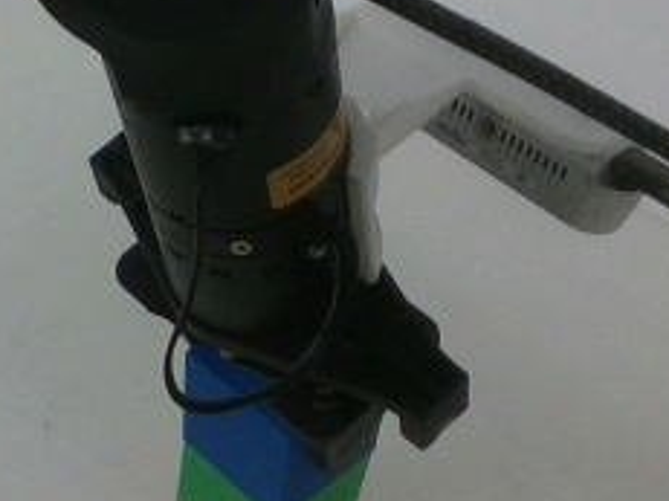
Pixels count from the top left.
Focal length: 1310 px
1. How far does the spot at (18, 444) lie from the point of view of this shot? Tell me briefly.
About 57.6 centimeters from the camera.
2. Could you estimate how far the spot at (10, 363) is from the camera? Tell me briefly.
It's 60.7 centimeters away.
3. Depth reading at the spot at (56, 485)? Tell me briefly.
The spot at (56, 485) sits about 56.5 centimeters away.
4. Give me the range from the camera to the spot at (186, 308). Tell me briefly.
Around 35.2 centimeters.
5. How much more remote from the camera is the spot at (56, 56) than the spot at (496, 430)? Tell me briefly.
Depth difference is 13.6 centimeters.
